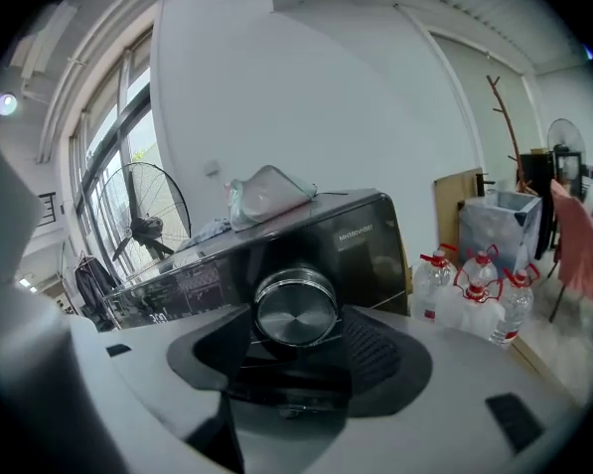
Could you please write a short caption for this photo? A gripper reaches toward the silver knob of a dark appliance in a bright room.
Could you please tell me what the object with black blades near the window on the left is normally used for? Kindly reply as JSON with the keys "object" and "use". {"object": "fan", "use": "moving air to cool or ventilate a room"}
What is the Euclidean distance between the point at x=358, y=246 and the surface at x=356, y=228? Between the point at x=358, y=246 and the surface at x=356, y=228, the distance is 1.3 centimeters.
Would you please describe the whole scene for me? A gripper is positioned in front of a silver knob on a dark appliance, with a plastic bag lying on top of the appliance. Behind it is a white-walled room with tall windows and a large fan on the left. On the right are clear plastic bottles with red caps and handles, a bin, a wooden coat stand and a pink-covered chair.
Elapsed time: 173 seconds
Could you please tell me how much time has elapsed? The elapsed time is 173 seconds.
The point at x=358, y=246 is how far from the camera? The range from the camera to the point at x=358, y=246 is 9.9 centimeters.
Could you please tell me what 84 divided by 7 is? 84 divided by 7 is 12.
Please tell me whether the surface at x=295, y=192 or the dial at x=296, y=307 is farther from the camera. Of the pair the surface at x=295, y=192 and the dial at x=296, y=307, the one farther out is the surface at x=295, y=192.
